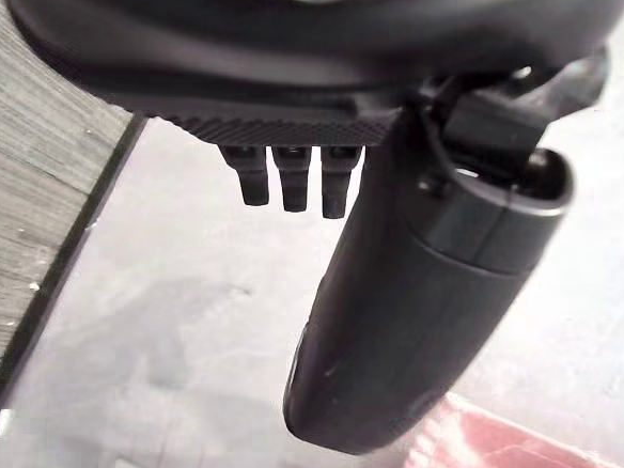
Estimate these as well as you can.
Looking at the spot at pixel column 131, row 372 and the spot at pixel column 450, row 395, what sits nearer the lens is the spot at pixel column 450, row 395.
The distance from the camera to the spot at pixel column 311, row 347 is 0.086 m.
The z-distance from the camera to the spot at pixel column 166, row 441 is 0.402 m.
The range from the camera to the spot at pixel column 572, row 348 is 0.279 m.
The depth of the spot at pixel column 589, row 387 is 0.263 m.
